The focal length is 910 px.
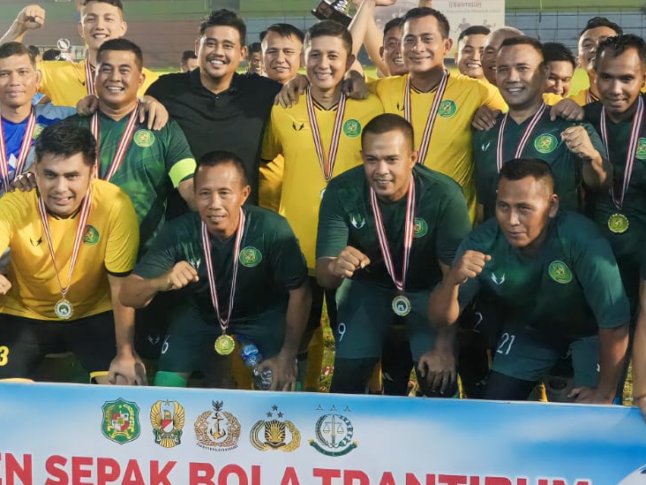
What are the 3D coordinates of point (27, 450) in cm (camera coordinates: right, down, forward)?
(-127, 90, 389)

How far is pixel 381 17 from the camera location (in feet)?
92.8

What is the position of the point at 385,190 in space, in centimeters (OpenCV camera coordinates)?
(30, -26, 461)

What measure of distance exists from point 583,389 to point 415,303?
2.85 feet

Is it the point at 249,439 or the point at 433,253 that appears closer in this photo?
the point at 249,439

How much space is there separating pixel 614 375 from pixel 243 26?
282 centimetres

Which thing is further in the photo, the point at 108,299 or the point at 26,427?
the point at 108,299

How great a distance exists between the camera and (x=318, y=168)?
5.27 m

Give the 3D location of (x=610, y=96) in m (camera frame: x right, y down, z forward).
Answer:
(1.51, -0.78, 5.07)

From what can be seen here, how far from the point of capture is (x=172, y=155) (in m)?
5.04

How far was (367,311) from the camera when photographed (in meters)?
4.82

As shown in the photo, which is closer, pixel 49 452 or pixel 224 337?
pixel 49 452

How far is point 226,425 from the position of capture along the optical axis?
3875mm

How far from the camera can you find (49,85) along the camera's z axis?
6.24 meters

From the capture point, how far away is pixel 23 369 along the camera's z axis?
4555 mm

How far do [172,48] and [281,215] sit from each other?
33.3m

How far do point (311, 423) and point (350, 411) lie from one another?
17cm

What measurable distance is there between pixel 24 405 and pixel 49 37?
35637 mm

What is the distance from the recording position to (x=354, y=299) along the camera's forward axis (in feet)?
15.9

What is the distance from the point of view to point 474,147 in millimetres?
5300

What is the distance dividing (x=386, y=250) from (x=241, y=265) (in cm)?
74
